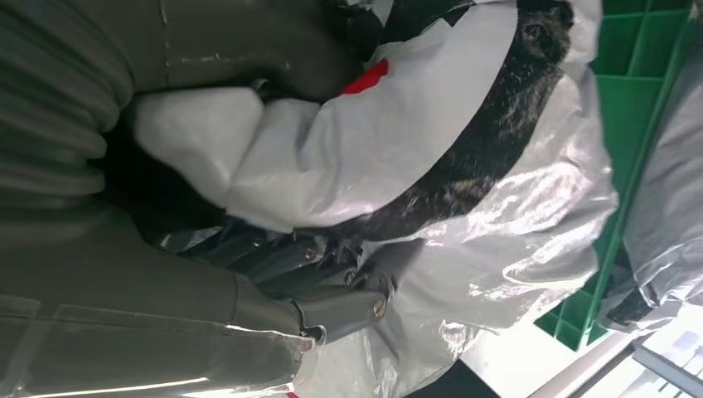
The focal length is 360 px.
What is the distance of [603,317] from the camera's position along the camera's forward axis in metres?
0.344

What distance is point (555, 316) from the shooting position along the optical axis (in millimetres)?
382

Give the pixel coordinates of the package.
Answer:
[414, 149]

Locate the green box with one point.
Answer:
(639, 107)
